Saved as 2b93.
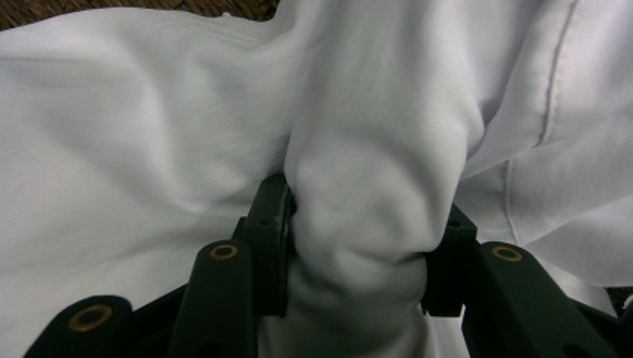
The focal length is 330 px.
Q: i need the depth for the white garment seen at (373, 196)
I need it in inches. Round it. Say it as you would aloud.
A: Three inches
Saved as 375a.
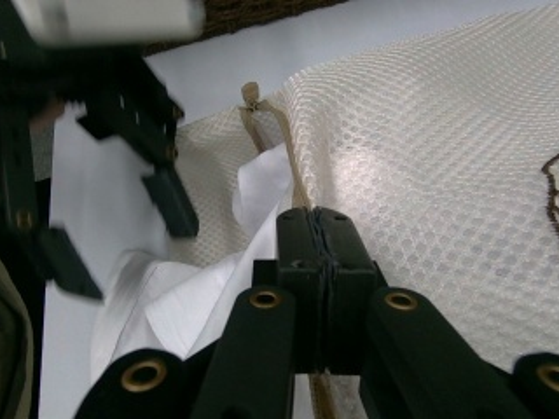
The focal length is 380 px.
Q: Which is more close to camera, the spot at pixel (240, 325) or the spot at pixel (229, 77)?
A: The spot at pixel (240, 325)
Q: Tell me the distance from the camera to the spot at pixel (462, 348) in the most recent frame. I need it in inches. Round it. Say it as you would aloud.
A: Two inches
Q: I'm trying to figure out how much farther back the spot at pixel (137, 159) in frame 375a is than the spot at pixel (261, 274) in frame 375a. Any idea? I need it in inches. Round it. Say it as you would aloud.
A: Eight inches
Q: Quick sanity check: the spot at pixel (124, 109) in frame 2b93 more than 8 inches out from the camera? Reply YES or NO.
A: NO
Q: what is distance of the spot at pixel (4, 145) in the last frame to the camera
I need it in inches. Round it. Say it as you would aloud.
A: Six inches
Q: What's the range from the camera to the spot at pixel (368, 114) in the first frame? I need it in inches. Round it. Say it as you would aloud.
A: Three inches
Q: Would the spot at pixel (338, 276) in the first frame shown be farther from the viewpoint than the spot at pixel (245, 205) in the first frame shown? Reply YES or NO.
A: NO
